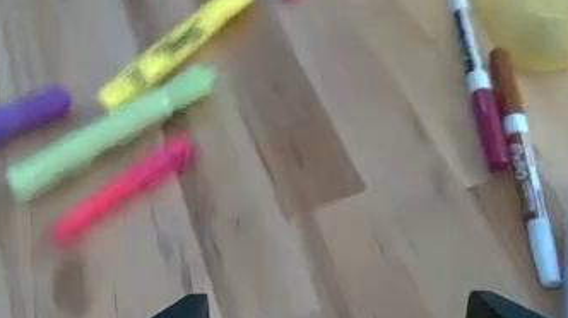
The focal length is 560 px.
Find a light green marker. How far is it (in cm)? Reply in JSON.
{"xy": [33, 175], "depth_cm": 28.4}
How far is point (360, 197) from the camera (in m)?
0.275
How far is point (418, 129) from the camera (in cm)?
29.1
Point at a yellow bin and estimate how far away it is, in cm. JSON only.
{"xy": [565, 23], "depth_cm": 26.1}
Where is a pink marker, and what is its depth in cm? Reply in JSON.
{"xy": [173, 158], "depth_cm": 29.0}
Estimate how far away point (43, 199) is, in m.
0.295
